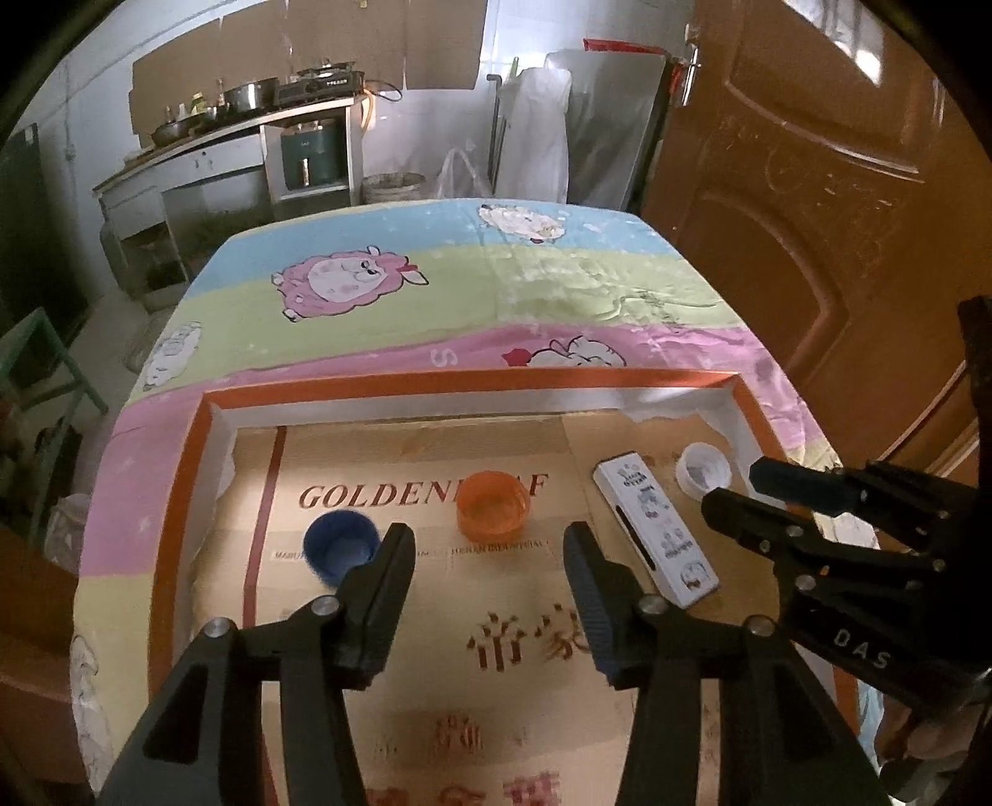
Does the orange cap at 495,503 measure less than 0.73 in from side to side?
no
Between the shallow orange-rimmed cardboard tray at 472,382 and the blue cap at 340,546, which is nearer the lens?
The blue cap is closer.
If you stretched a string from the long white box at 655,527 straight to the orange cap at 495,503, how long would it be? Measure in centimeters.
That's roughly 7.0 cm.
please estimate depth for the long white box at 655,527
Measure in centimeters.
I'd say 15.0 cm.
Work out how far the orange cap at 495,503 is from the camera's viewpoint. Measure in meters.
0.155 m, roughly.
